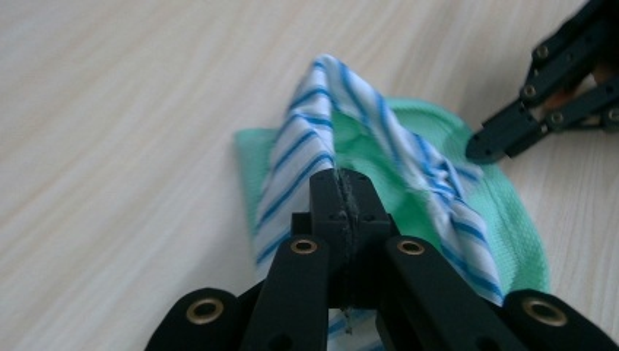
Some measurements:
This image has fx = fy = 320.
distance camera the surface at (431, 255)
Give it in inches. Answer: 2.7 inches
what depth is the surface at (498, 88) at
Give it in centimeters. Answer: 24.1 centimeters
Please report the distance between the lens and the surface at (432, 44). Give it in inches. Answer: 10.1 inches
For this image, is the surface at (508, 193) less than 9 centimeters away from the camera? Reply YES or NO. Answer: NO
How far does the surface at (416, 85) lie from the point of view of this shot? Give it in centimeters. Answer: 23.6 centimeters
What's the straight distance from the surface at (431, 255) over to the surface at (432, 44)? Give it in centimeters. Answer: 23.5 centimeters
